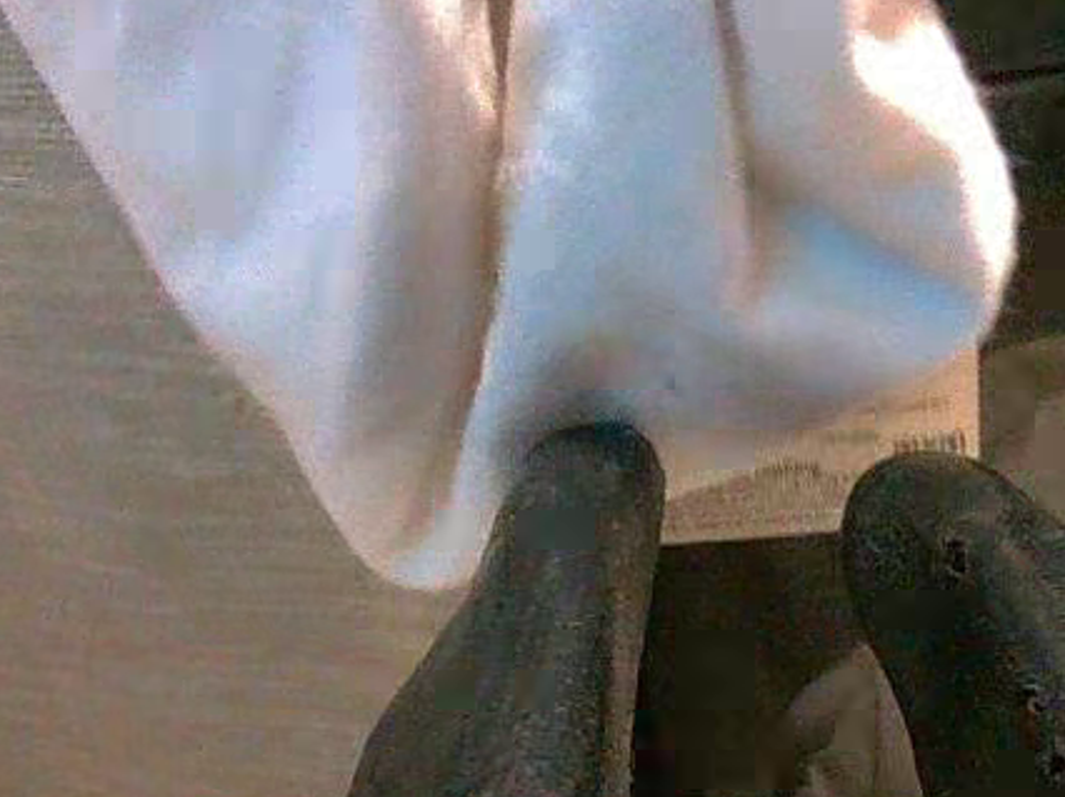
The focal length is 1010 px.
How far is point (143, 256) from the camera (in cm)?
12.7
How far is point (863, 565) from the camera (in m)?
0.094
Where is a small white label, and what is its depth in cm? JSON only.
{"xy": [793, 493], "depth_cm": 12.7}
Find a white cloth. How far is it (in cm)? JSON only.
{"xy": [501, 136], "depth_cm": 8.9}
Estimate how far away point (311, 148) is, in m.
0.094
